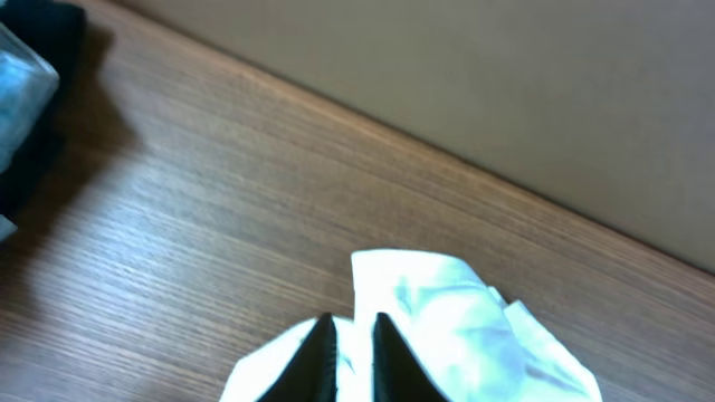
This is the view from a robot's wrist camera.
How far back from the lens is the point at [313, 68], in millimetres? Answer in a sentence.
From the viewpoint of this photo, the point at [313, 68] is 212 mm away.
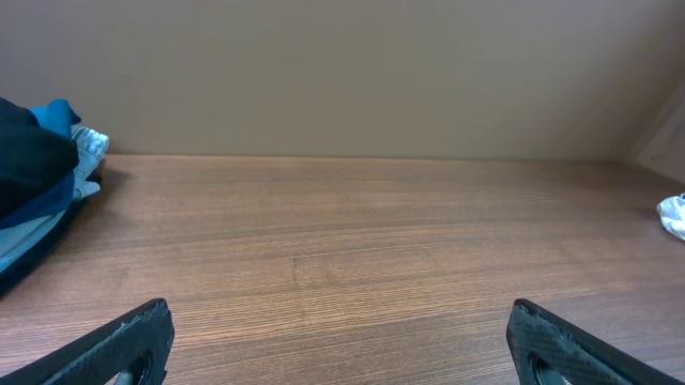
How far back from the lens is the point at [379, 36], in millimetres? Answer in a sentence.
From the viewpoint of this photo, the point at [379, 36] is 548 mm away.
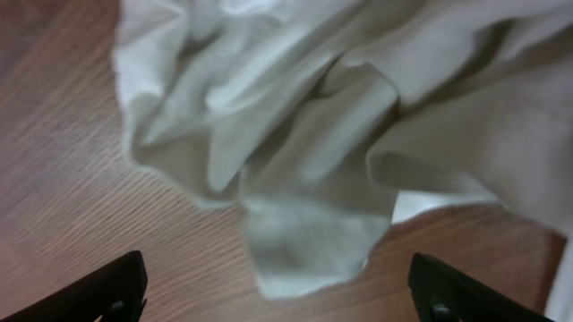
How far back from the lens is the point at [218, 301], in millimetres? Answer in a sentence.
From the viewpoint of this photo, the point at [218, 301] is 157 mm away.
